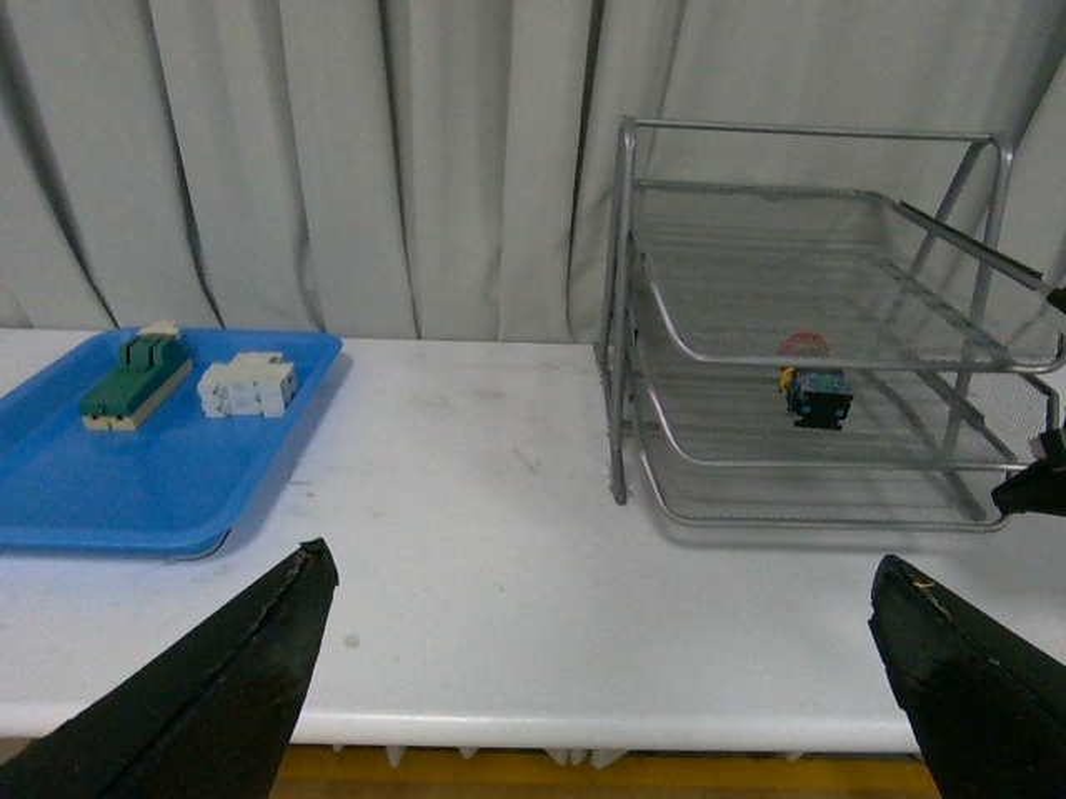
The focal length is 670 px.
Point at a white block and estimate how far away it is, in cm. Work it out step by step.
Location: (247, 388)
Edges: (199, 385), (297, 385)
Size in pixels = 297 - 199 = 98 px
True size ≈ 8.3 cm
Distance = focal length · true size / size in pixels = 670 · 8.3 / 98 = 56.7 cm
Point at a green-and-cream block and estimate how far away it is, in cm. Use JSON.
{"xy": [139, 377], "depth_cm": 61.0}
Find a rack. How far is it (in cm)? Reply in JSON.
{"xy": [800, 268], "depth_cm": 68.2}
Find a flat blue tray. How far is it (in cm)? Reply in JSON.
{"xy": [152, 468], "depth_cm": 53.9}
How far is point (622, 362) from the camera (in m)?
0.513
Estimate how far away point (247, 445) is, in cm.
56.8
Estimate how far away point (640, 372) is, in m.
0.545
